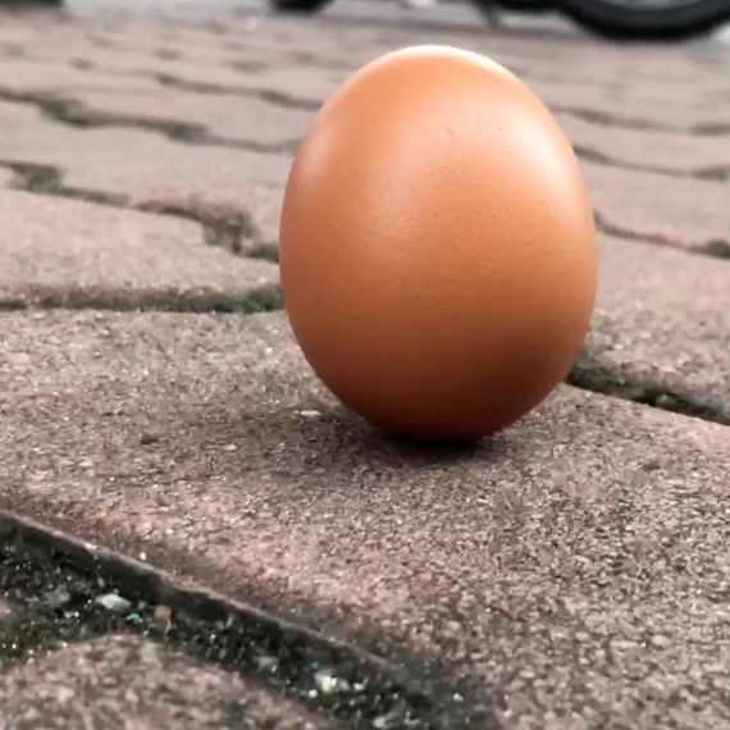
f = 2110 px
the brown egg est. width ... 45 millimetres
